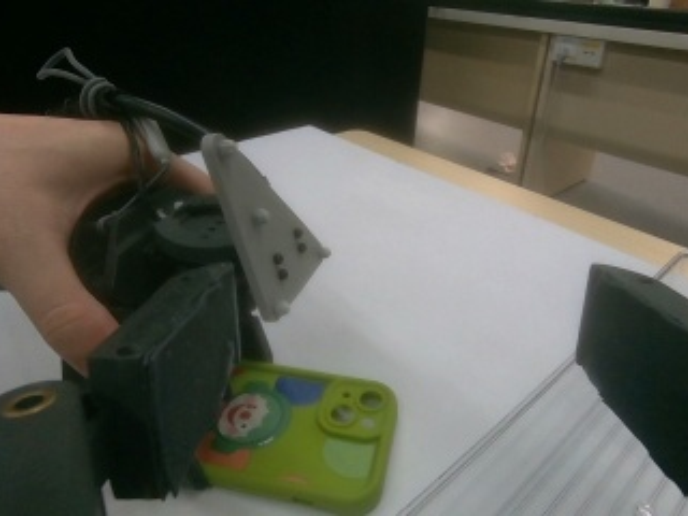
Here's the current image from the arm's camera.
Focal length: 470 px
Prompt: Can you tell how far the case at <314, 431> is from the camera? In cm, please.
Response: 24.2 centimetres

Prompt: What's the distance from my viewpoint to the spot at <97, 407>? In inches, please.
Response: 2.6 inches

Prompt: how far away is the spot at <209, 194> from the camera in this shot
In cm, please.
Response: 20.6 centimetres

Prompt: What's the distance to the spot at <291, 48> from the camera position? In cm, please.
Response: 128.8 centimetres

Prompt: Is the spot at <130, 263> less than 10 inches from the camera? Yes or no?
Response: Yes

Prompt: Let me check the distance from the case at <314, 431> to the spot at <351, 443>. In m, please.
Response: 0.020 metres

